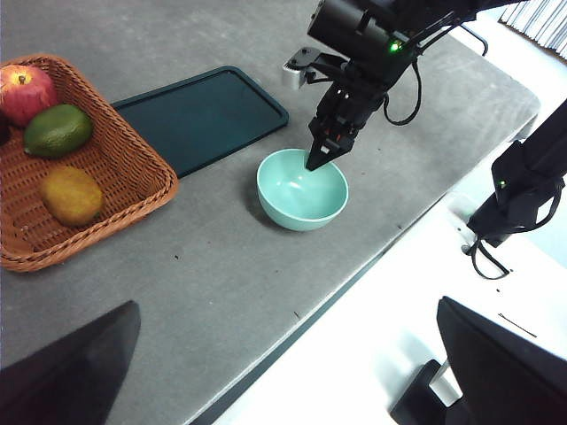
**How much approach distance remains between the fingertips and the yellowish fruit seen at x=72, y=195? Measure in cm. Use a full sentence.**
Looking down the gripper's axis, the fingertips are behind the yellowish fruit seen at x=72, y=195 by 30.6 centimeters.

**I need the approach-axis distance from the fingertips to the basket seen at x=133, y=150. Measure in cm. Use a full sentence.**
Projected onto the approach axis, the distance from the fingertips to the basket seen at x=133, y=150 comes to 37.7 centimeters.

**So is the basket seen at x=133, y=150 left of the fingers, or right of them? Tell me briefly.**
The basket seen at x=133, y=150 lies to the gripper's left.

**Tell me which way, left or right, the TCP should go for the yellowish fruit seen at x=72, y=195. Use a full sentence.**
Compared with the jaws, the yellowish fruit seen at x=72, y=195 is off to the left.

